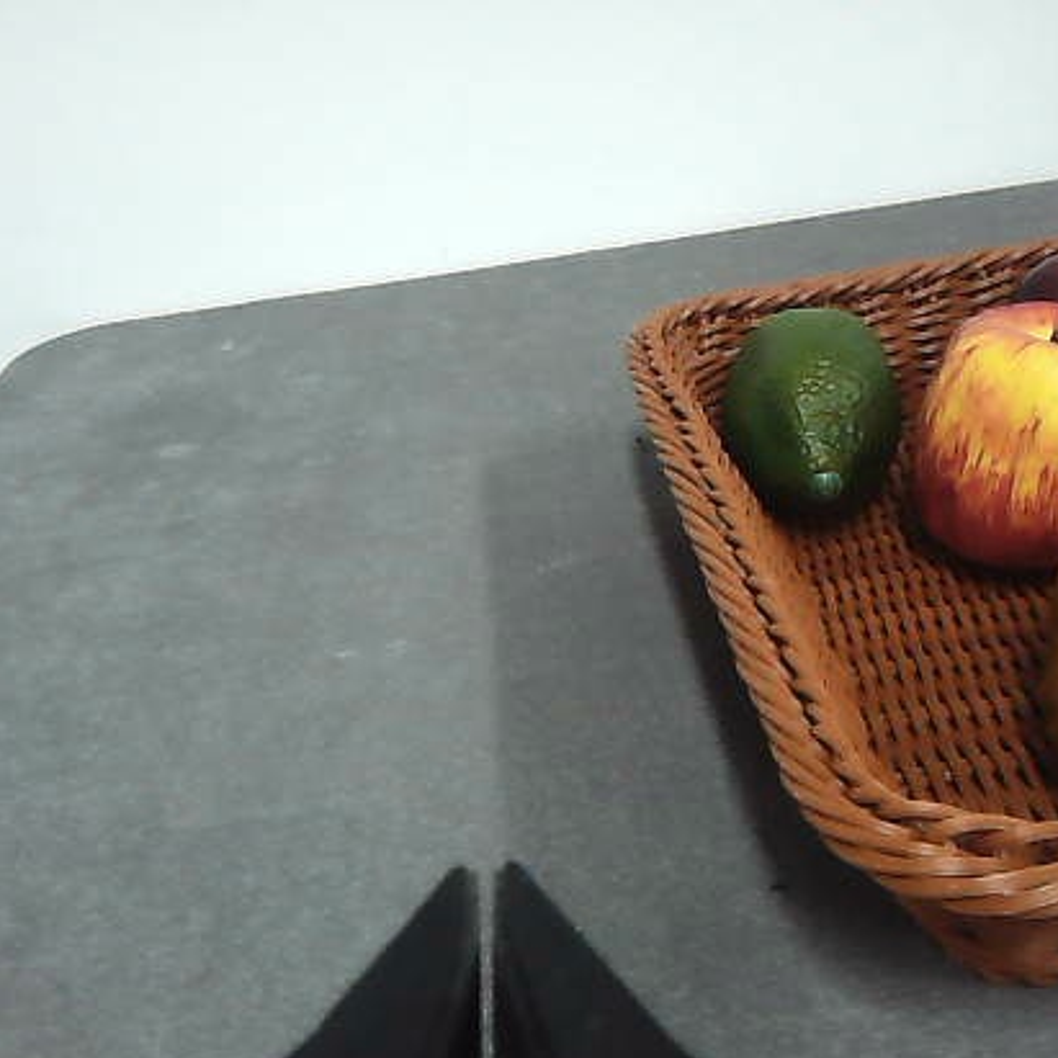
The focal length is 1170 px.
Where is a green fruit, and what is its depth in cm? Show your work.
Location: (809, 423)
Edges: (724, 410), (899, 410)
Size in pixels = 899 − 724 = 175 px
Actual size ≈ 5.3 cm
Distance from the camera = focal length × actual size ÷ size in pixels = 1170 × 5.3 ÷ 175 = 35.4 cm
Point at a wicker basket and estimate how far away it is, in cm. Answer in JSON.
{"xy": [889, 657], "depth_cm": 32.0}
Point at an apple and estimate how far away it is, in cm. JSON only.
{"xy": [1054, 413], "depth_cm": 30.2}
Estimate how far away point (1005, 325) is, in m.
0.32
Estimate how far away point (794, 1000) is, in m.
0.24
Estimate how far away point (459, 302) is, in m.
0.66
